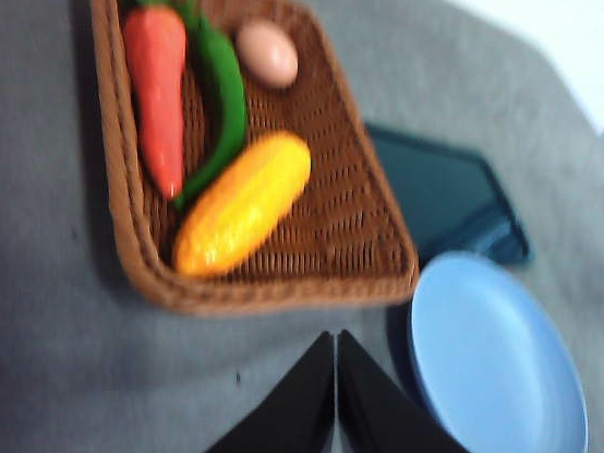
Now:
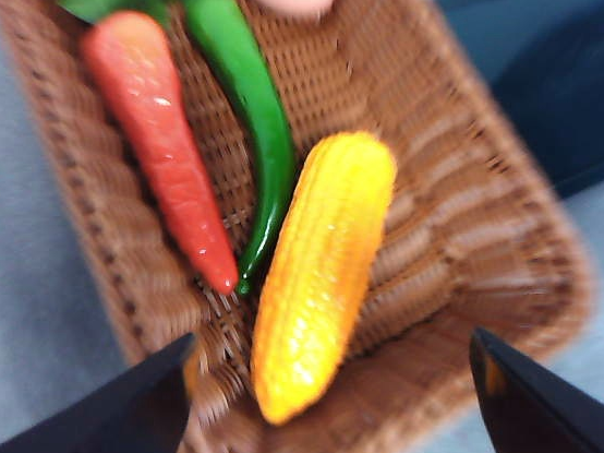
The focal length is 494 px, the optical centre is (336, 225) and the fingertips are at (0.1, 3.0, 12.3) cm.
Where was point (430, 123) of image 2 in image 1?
[335, 166]
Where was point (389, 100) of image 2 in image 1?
[311, 148]
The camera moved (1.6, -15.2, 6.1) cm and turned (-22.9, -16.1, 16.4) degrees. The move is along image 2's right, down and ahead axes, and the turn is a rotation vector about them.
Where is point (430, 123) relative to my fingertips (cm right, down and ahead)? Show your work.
Match in image 1: (335, 166)
Lens distortion: small
Corrected for the turn = (335, 166) rotated by (22.9, 16.1, -16.4) degrees = (435, -81)
Parallax in y = -81 − 123 = -204 px
Pixels from centre = -81 − 225 = -306 px
Depth = (focal length × move down − pixels from centre × move ahead) ÷ parallax = (494 × (-15.2) − (-306) × 6.1) ÷ (-204) = (-7508.8 − (-1866.6)) ÷ (-204) = -5642.2 ÷ (-204) = 27.7 cm
Right of the camera = (x − centre x) × depth ÷ focal length = (430 − 336) × 27.7 ÷ 494 = 5.3 cm
Down from the camera = (y − centre y) × depth ÷ focal length = (123 − 225) × 27.7 ÷ 494 = -5.7 cm
Offset = (right, down, depth) − fingertips = (5.3, -5.7, 27.7) − (0.1, 3.0, 12.3) = (5.2, -8.7, 15.4) cm
If I closed now, would that point be between the fingertips? no
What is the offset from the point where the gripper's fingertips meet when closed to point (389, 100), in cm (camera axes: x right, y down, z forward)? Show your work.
Match in image 1: (311, 148)
Lens distortion: small
Corrected for the turn = (311, 148) rotated by (22.9, 16.1, -16.4) degrees = (402, -92)
Parallax in y = -92 − 100 = -192 px
Pixels from centre = -92 − 225 = -317 px
Depth = (focal length × move down − pixels from centre × move ahead) ÷ parallax = (494 × (-15.2) − (-317) × 6.1) ÷ (-192) = (-7508.8 − (-1933.7)) ÷ (-192) = -5575.1 ÷ (-192) = 29.0 cm
Right of the camera = (x − centre x) × depth ÷ focal length = (389 − 336) × 29.0 ÷ 494 = 3.1 cm
Down from the camera = (y − centre y) × depth ÷ focal length = (100 − 225) × 29.0 ÷ 494 = -7.3 cm
Offset = (right, down, depth) − fingertips = (3.1, -7.3, 29.0) − (0.1, 3.0, 12.3) = (3.0, -10.3, 16.7) cm
If I closed now, would that point be between the fingertips? no
